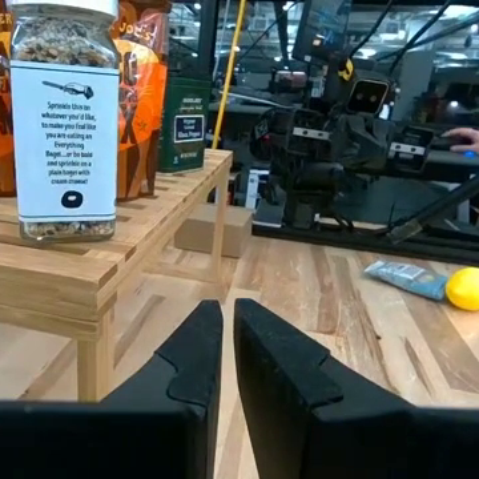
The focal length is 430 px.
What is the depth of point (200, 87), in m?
0.359
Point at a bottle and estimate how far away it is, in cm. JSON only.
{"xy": [63, 120], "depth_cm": 17.7}
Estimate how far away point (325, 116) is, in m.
0.559
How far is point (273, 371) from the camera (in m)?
0.069
